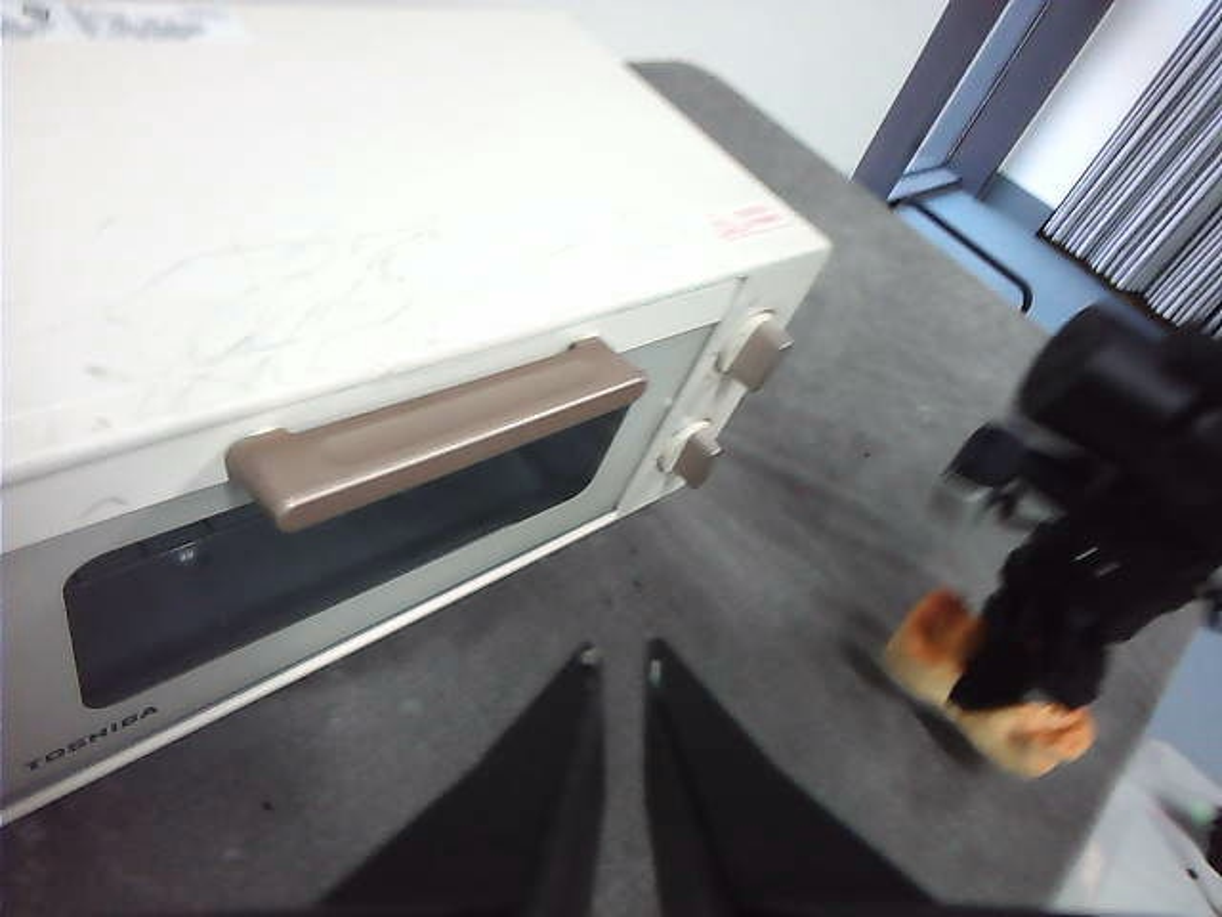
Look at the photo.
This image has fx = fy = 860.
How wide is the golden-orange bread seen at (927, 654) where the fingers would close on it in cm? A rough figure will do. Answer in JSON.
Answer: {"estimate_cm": 4}
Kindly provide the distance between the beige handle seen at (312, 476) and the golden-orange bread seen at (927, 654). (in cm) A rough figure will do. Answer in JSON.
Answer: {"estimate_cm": 35}
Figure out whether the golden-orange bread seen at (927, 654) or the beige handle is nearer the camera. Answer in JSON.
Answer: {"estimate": "beige handle"}
